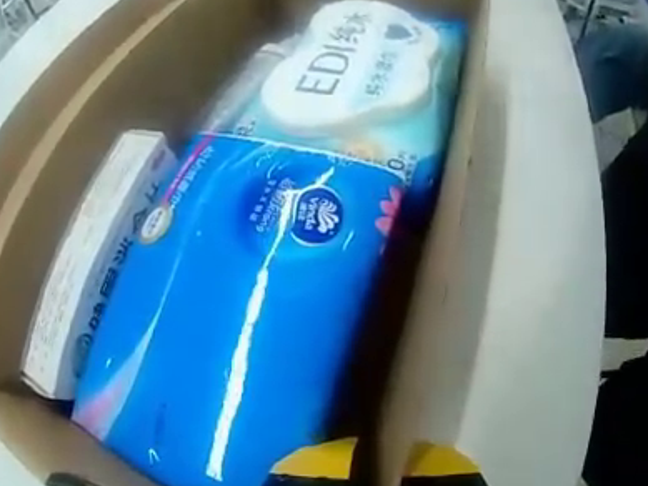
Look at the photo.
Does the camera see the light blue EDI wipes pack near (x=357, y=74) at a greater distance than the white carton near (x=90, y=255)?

yes

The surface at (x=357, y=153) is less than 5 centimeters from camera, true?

no

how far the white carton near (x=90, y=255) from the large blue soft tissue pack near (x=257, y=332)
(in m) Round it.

0.08 meters

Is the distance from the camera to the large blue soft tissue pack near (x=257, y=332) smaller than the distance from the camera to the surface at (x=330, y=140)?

yes

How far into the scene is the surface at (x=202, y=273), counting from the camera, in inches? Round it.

4 inches

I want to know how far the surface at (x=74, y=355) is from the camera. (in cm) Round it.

11 centimeters

